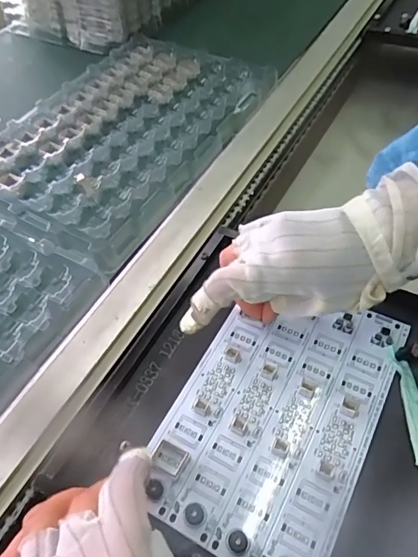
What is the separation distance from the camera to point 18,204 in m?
0.401

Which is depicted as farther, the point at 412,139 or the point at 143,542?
the point at 412,139

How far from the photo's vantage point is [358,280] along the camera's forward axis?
0.891 feet

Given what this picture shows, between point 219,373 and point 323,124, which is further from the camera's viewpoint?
point 323,124

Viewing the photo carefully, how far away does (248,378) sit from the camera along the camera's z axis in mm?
318

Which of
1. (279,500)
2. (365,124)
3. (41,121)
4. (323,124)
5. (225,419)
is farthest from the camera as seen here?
(323,124)

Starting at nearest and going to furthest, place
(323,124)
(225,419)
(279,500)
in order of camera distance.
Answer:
1. (279,500)
2. (225,419)
3. (323,124)

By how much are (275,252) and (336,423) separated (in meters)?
0.126

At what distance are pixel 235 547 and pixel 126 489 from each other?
9.2 centimetres

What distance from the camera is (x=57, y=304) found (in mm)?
349

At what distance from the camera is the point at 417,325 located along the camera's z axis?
1.111ft

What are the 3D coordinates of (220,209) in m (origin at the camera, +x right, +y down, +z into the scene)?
(0.011, -0.066, 0.424)

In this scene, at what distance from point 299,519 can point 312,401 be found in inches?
3.05

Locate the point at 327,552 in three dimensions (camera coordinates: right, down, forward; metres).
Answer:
(0.069, 0.161, 0.246)

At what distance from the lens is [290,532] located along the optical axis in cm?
25.4

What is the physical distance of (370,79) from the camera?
744 millimetres

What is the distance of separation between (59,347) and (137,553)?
0.187 m

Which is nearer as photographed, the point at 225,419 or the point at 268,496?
the point at 268,496

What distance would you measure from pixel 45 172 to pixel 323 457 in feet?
1.218

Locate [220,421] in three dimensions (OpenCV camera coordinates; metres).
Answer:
(0.008, 0.100, 0.299)

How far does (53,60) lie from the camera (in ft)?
2.044

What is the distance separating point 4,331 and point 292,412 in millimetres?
227

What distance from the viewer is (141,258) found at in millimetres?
386
